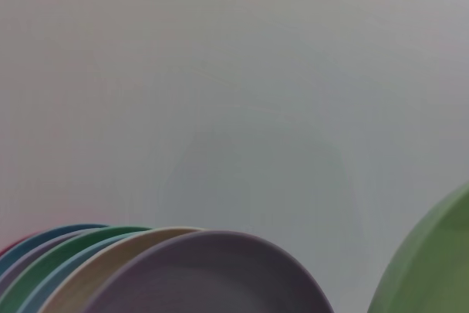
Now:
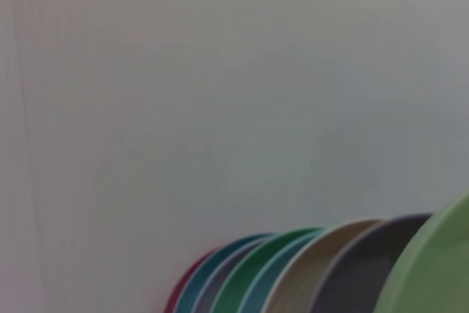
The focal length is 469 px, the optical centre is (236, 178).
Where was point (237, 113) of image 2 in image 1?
[109, 98]
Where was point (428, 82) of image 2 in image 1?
[304, 125]
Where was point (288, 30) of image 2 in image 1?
[185, 33]
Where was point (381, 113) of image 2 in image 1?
[254, 140]
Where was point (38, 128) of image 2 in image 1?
out of view
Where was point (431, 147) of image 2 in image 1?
[291, 186]
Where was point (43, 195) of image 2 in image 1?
out of view
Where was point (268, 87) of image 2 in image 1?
[150, 82]
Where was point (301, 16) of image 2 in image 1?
[202, 24]
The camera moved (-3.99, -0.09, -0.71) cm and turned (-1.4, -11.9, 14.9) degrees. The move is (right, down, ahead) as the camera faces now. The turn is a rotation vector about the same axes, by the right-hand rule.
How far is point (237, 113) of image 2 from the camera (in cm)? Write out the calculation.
Match in image 1: (109, 98)
Lens distortion: small
With the camera's turn undone = (109, 98) rotated by (1.4, 11.9, -14.9) degrees = (191, 111)
Shift in x = 191 − 237 = -46 px
Pixels from centre = 191 − 236 = -45 px
Depth = (focal length × move right − pixels from centre × move ahead) ÷ shift = (469 × (-3.99) − (-45) × (-0.71)) ÷ (-46) = (-1871.31 − 31.95) ÷ (-46) = -1903.26 ÷ (-46) = 41.4 cm
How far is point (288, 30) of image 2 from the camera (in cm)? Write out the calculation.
Match in image 1: (185, 33)
Lens distortion: small
With the camera's turn undone = (185, 33) rotated by (1.4, 11.9, -14.9) degrees = (245, 27)
Shift in x = 245 − 288 = -43 px
Pixels from centre = 245 − 236 = 9 px
Depth = (focal length × move right − pixels from centre × move ahead) ÷ shift = (469 × (-3.99) − 9 × (-0.71)) ÷ (-43) = (-1871.31 − (-6.39)) ÷ (-43) = -1864.92 ÷ (-43) = 43.4 cm
